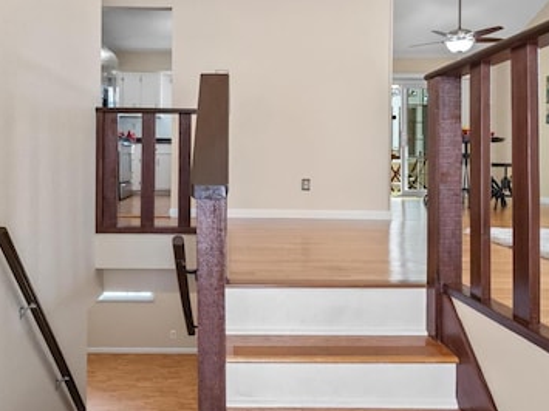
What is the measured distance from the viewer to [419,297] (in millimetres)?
2311

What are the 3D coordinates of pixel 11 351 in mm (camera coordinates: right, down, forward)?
(-1246, 689, 2513)

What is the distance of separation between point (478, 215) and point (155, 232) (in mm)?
2504

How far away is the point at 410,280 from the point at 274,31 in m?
3.37

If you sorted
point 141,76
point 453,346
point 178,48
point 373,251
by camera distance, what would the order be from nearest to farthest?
point 453,346 → point 373,251 → point 178,48 → point 141,76

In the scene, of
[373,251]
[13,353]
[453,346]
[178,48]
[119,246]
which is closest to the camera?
[453,346]

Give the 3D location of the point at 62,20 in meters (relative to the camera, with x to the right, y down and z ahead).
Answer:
(-1.31, -1.14, 3.17)

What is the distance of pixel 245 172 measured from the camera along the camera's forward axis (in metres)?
5.12

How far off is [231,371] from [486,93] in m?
1.35

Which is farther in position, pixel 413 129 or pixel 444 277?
pixel 413 129

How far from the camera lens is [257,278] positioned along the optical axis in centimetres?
239

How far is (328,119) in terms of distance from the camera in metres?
5.14

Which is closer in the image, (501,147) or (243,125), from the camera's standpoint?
(243,125)

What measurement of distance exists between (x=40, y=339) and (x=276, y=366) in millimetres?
1624

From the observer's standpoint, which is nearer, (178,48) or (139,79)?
(178,48)

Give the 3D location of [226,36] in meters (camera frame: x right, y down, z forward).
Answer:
(-0.46, -1.63, 5.02)

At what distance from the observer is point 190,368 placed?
6.70 meters

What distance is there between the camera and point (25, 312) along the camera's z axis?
2.65m

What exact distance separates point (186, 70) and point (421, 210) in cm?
336

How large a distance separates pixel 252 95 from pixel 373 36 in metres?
1.28

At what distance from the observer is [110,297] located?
22.9 feet

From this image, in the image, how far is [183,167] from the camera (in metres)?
3.94

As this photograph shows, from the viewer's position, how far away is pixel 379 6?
16.6 feet
